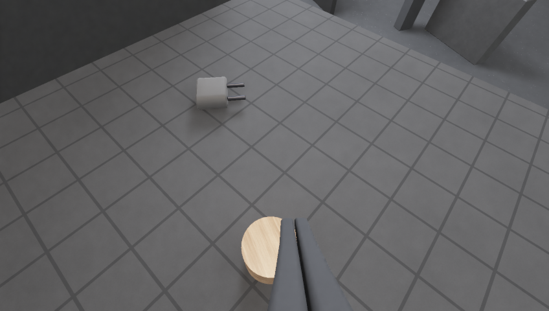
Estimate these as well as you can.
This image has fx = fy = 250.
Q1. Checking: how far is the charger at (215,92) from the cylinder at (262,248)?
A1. About 155 mm

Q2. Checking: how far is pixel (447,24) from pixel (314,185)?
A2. About 2062 mm

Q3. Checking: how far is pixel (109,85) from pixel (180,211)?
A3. About 172 mm

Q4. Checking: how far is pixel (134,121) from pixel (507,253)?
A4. About 322 mm

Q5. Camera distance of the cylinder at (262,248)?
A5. About 146 mm

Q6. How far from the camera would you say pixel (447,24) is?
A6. About 1665 mm

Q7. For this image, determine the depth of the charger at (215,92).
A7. About 237 mm

